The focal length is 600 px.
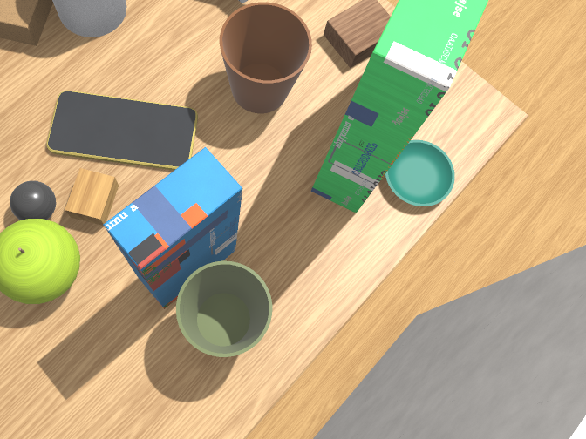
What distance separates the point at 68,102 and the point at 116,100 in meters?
0.050

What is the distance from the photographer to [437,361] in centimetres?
100.7

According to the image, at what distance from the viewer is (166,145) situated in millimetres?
635

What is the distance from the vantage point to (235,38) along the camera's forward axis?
0.622 m

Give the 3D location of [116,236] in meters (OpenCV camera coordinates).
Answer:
(-0.122, 0.012, 0.414)

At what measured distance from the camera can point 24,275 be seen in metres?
0.519

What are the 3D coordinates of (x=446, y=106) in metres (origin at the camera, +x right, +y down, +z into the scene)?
(0.174, -0.129, 0.697)

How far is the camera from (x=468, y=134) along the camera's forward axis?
690mm

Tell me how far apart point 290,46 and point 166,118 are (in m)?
0.152

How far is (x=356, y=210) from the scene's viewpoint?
0.639 metres

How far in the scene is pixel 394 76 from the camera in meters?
0.402

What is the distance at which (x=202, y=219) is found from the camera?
1.394ft

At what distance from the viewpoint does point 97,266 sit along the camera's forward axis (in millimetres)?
598

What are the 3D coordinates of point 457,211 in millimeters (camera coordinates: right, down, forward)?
(432, -22, 1608)

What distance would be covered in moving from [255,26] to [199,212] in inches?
11.10

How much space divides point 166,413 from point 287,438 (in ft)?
2.938

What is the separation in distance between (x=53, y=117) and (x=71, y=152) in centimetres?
4.6
